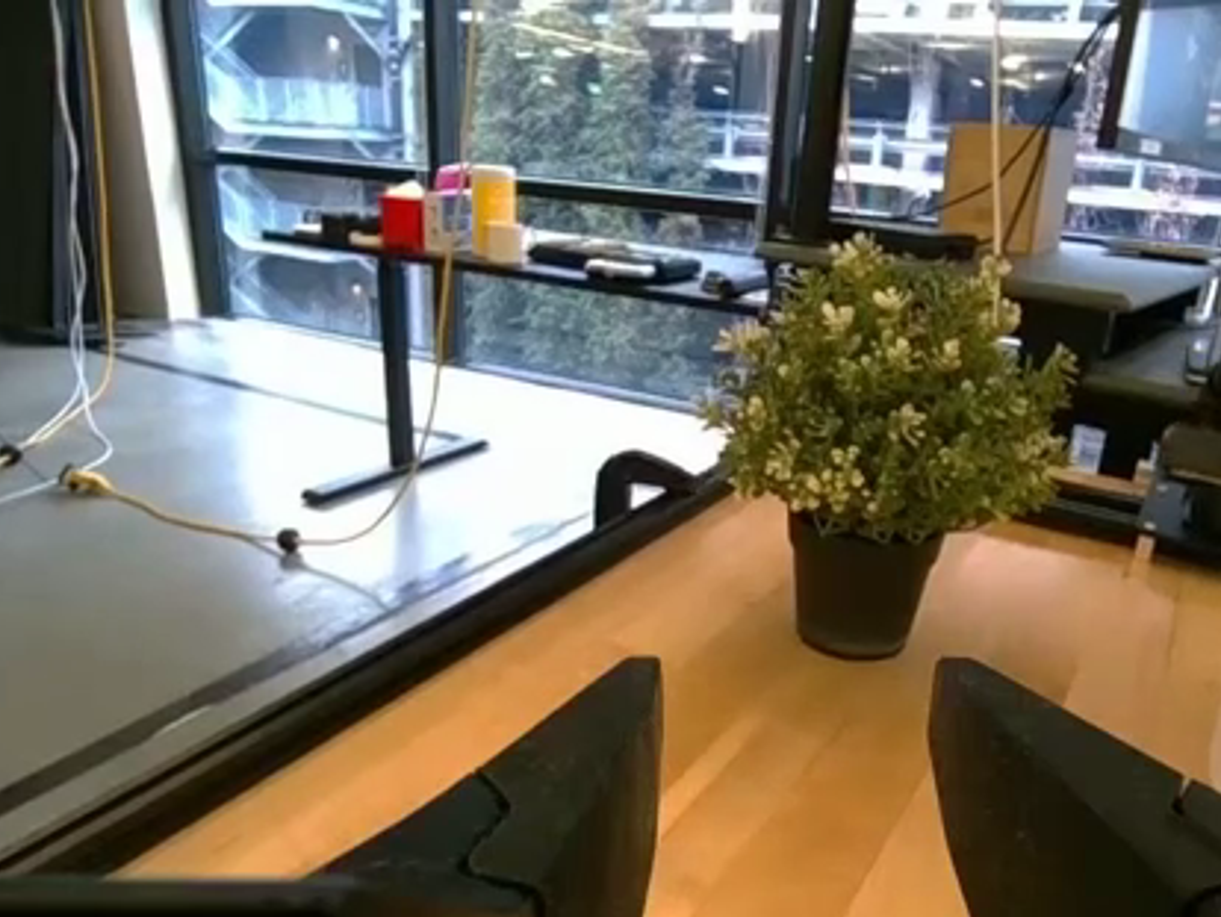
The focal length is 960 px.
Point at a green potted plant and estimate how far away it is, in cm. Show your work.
Pixel: (880, 411)
Opposite edges: (785, 294), (963, 529)
Size in the image = √((963 − 785)² + (529 − 294)²) = 295 px
Actual size ≈ 14.4 cm
Distance = focal length × actual size ÷ size in the image = 960 × 14.4 ÷ 295 = 46.9 cm
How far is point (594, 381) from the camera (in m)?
3.941
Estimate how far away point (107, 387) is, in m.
3.811
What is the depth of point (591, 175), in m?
3.720
